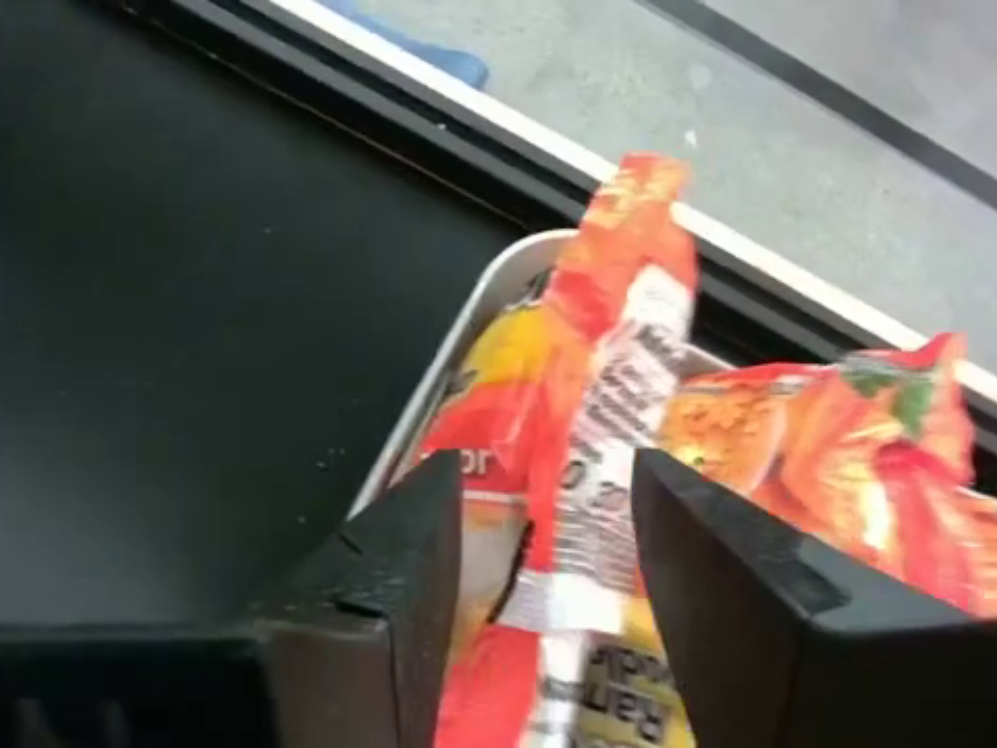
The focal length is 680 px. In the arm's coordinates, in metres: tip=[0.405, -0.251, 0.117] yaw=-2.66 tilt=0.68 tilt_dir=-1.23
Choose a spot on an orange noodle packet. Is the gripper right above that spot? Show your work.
Orange noodle packet: pixel (605, 449)
Going straight down, the gripper lands at: (564, 484)
Error right in the picture ≈ 0.005 m
Error up in the picture ≈ 0.004 m
Picture right, in the arm's axes = (cos(yaw), sin(yaw)) = (cos(-2.66), sin(-2.66)) = (-0.886, -0.463)
Picture up, in the arm's axes = (-sin(yaw), cos(yaw)) = (0.463, -0.886)
Move = error right × picture right + error up × picture up = 0.005 × (-0.886, -0.463) + 0.004 × (0.463, -0.886) = (-0.003, -0.006) m
Goal = tip + move = (0.405, -0.251) + (-0.003, -0.006) = (0.402, -0.257) m
Length of the move = √((-0.003)² + (-0.006)²) = 0.007 m
Lined up (within 0.02 m)? 0.007 < 0.02, so yes
